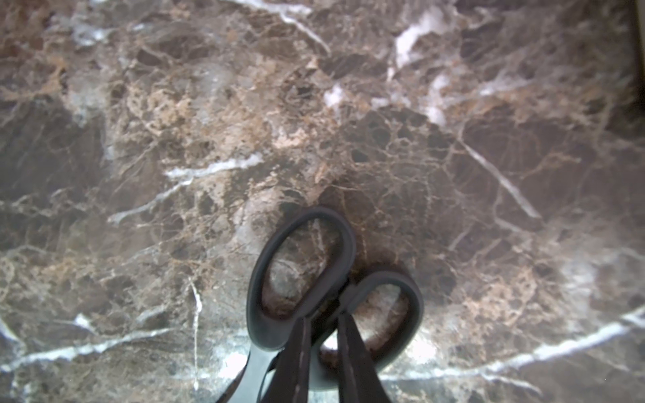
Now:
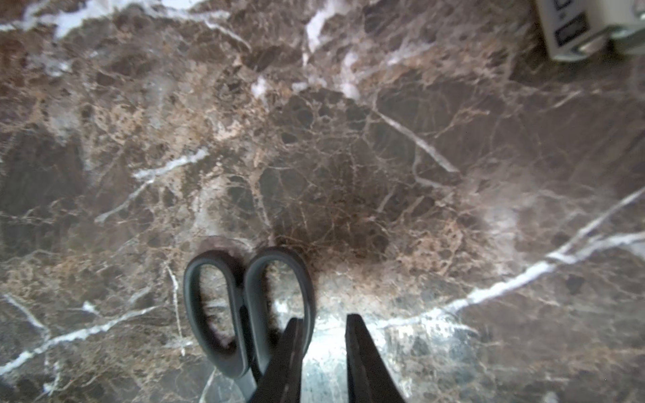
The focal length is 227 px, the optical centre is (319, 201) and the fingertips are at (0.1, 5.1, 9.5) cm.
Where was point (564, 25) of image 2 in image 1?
out of view
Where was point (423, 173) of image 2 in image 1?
[503, 214]
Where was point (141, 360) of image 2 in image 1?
[141, 391]
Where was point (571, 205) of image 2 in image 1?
out of view
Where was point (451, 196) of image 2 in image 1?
[530, 243]
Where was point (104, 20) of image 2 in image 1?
out of view
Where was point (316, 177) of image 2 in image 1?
[385, 203]
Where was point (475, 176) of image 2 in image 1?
[557, 225]
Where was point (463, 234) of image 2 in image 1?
[537, 285]
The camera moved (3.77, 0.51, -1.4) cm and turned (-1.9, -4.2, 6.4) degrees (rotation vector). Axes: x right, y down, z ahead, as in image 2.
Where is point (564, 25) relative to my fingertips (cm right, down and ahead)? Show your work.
Same point in image 1: out of view, so can't triangulate
Depth by eye ≈ 8.2 cm
Right of the camera ≈ 8.9 cm
Down from the camera ≈ -6.0 cm
Offset = (right, down, depth) - fingertips = (8.9, -6.0, 8.2) - (0.1, 5.1, 9.5) = (8.8, -11.1, -1.3) cm
Between the fingers? no
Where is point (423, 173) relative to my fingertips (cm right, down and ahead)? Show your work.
Same point in image 1: (503, 214)
Lens distortion: small
Corrected for the turn = (503, 214) rotated by (1.9, 4.2, -6.4) degrees = (532, 184)
Disparity in x = 532 - 423 = 109 px
Pixels from centre = 532 - 319 = 213 px
Depth = (focal length × move right - pixels from centre × move ahead) / disparity = (227 × 3.77 - 213 × (-1.4)) / 109 = (855.79 - (-298.2)) / 109 = 1153.99 / 109 = 10.6 cm
Right of the camera = (x - centre x) × depth / focal length = (423 - 319) × 10.6 / 227 = 4.9 cm
Down from the camera = (y - centre y) × depth / focal length = (173 - 201) × 10.6 / 227 = -1.3 cm
Offset = (right, down, depth) - fingertips = (4.9, -1.3, 10.6) - (0.1, 5.1, 9.5) = (4.8, -6.4, 1.1) cm
Between the fingers? no
